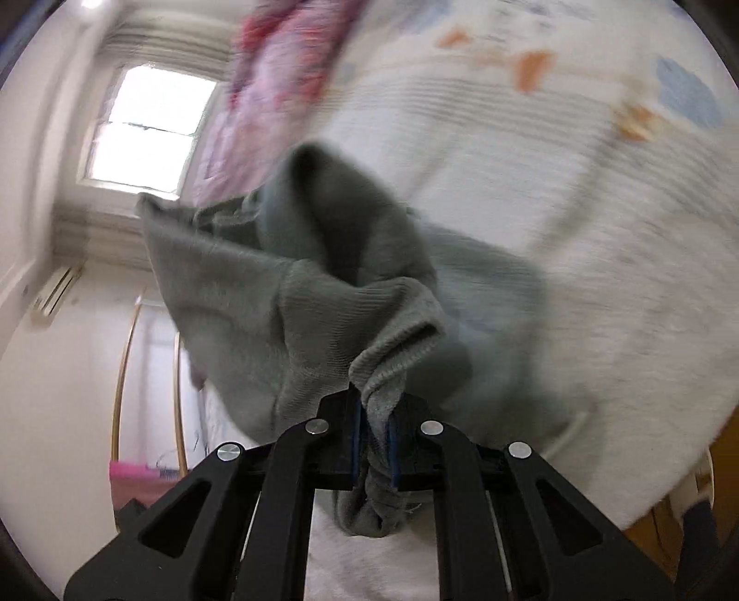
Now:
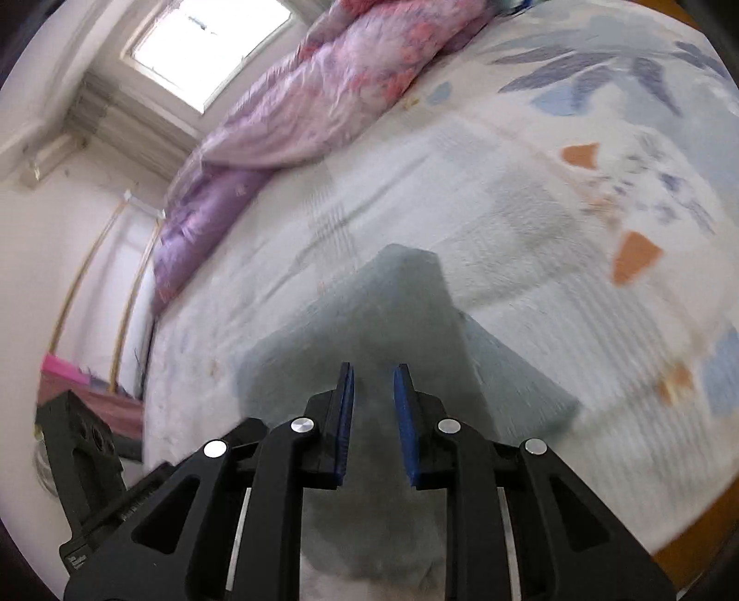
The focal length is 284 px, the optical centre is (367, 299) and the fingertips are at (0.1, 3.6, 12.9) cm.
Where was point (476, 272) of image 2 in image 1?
[412, 164]
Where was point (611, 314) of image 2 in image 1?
[534, 115]
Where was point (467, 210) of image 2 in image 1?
[389, 129]
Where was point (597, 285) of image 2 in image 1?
[510, 104]
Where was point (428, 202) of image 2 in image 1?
[362, 145]
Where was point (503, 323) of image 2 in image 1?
[448, 183]
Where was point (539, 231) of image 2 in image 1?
[445, 104]
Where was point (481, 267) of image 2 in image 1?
[414, 159]
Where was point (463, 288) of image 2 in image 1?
[406, 182]
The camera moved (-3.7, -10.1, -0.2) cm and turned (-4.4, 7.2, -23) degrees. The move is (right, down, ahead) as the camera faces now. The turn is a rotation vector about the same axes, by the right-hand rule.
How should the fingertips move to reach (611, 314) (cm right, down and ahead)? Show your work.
In image 1: (534, 115)
Lens distortion: too large to triangulate
Depth ≈ 15.6 cm
Right of the camera ≈ 18.6 cm
Down from the camera ≈ 1.1 cm
Offset = (right, down, depth) − fingertips = (18.6, 1.1, 15.6) − (0.1, 3.6, 12.9) = (18.5, -2.5, 2.7) cm
Is that point where the fingertips would close? no
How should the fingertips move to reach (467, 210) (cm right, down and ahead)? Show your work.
In image 1: (389, 129)
Lens distortion: too large to triangulate
Depth ≈ 27.6 cm
Right of the camera ≈ 10.6 cm
Down from the camera ≈ -9.4 cm
Offset = (right, down, depth) − fingertips = (10.6, -9.4, 27.6) − (0.1, 3.6, 12.9) = (10.5, -13.0, 14.7) cm
Is that point where the fingertips would close? no
